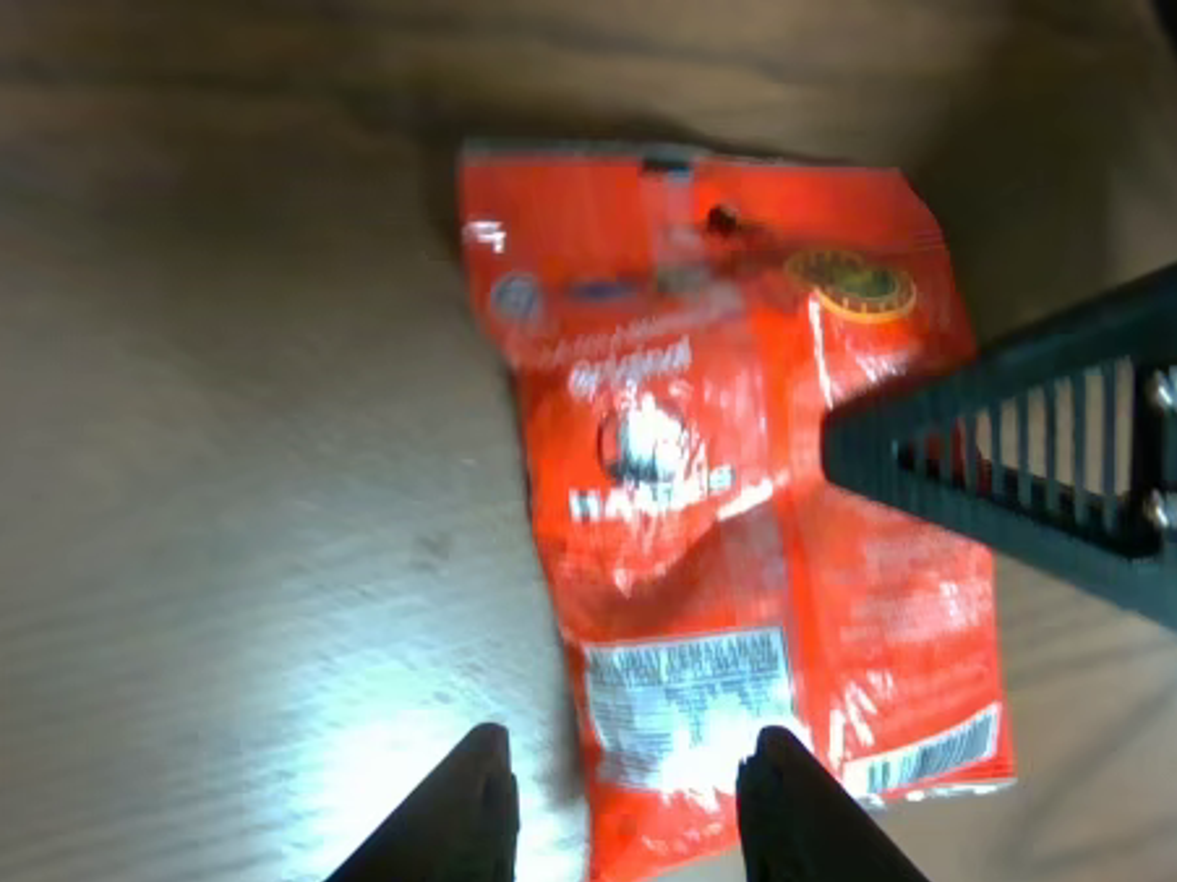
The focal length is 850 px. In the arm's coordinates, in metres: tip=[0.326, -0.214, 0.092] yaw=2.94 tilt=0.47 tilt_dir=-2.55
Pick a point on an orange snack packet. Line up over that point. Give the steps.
Orange snack packet: pixel (711, 288)
Spot straight below the gripper: (462, 566)
Offset right in the image ≈ 0.048 m
Offset up in the image ≈ 0.062 m
Image right, in the arm's axes = (cos(yaw), sin(yaw)) = (cos(2.94), sin(2.94)) = (-0.980, 0.200)
Image up, in the arm's axes = (-sin(yaw), cos(yaw)) = (-0.200, -0.980)
Move = offset right × image right + offset up × image up = 0.048 × (-0.980, 0.200) + 0.062 × (-0.200, -0.980) = (-0.059, -0.051) m
Target = tip + move = (0.326, -0.214) + (-0.059, -0.051) = (0.267, -0.265) m
Length of the move = √((-0.059)² + (-0.051)²) = 0.078 m
Lined up to begin with (within 0.02 m)? 0.078 ≥ 0.02, so no
